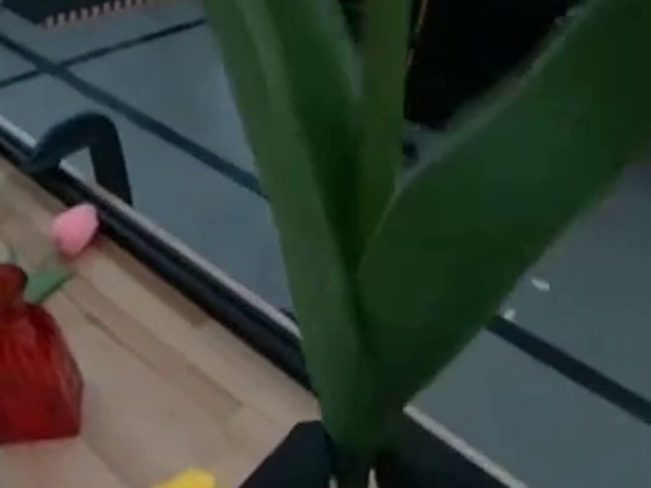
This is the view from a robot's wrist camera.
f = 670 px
Operator: After turning the printed photo 180 degrees, which side of the broad green leaf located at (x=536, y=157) is the red vase on, left or right?
Robot: Right
Operator: Which thirds line could the red vase reach without crossing the centre of the frame: left or right?
Robot: Left
Operator: In a list sorted by decreasing x-coordinate, would an object exactly at the image centre come before or after the broad green leaf?
Robot: After
